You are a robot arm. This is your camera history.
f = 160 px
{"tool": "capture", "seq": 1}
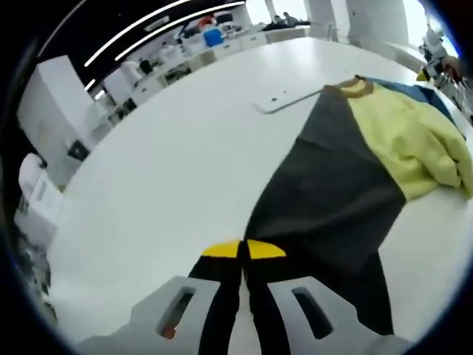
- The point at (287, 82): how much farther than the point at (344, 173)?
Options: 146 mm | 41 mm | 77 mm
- 146 mm
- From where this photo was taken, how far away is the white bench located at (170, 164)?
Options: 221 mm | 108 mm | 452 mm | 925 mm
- 221 mm
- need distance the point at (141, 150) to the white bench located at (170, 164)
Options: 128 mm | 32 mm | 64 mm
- 128 mm
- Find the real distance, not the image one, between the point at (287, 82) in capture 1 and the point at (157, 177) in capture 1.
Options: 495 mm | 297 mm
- 297 mm
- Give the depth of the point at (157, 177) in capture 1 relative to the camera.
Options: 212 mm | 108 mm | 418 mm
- 212 mm
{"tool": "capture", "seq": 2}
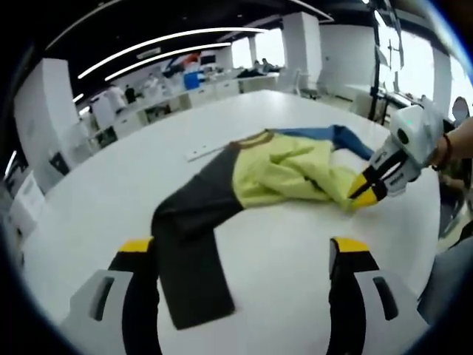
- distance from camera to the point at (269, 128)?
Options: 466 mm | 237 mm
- 466 mm
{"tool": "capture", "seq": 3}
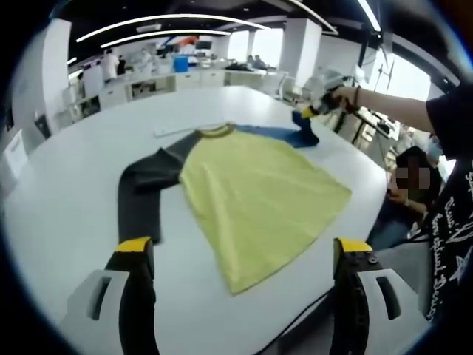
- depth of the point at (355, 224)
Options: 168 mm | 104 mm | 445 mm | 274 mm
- 274 mm
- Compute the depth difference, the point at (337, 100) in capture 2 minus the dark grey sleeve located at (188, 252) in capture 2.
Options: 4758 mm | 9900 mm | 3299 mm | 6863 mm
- 3299 mm
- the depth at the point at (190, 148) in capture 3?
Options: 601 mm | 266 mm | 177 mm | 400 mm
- 400 mm
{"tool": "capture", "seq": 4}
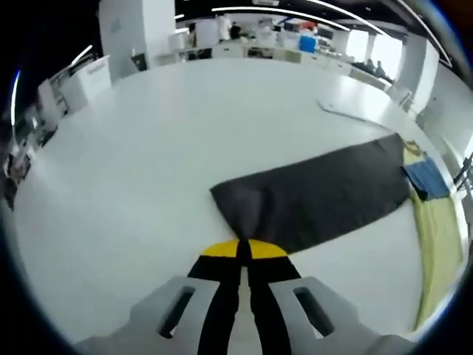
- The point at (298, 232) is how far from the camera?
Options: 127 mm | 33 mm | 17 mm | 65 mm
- 127 mm
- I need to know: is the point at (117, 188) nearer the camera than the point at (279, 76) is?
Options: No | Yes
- Yes
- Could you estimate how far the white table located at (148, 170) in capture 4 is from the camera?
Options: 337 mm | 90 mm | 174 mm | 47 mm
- 174 mm
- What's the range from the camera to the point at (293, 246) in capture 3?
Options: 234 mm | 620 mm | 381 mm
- 234 mm
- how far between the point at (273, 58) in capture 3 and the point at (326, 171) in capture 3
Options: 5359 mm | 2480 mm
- 5359 mm
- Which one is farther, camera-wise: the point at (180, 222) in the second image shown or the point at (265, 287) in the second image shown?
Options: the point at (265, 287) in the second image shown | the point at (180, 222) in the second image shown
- the point at (180, 222) in the second image shown
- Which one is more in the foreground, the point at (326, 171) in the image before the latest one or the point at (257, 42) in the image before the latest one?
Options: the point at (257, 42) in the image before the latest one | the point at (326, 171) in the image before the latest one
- the point at (326, 171) in the image before the latest one
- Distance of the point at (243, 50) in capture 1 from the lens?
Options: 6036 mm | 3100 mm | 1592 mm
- 1592 mm
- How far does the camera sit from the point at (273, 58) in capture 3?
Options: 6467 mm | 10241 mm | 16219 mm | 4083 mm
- 4083 mm
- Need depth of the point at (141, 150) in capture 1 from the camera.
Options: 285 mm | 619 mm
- 285 mm
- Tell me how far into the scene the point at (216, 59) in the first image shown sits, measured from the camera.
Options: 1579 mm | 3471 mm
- 1579 mm
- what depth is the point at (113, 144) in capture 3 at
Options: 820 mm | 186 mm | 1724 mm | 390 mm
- 390 mm
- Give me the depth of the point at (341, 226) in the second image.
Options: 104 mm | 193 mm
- 193 mm
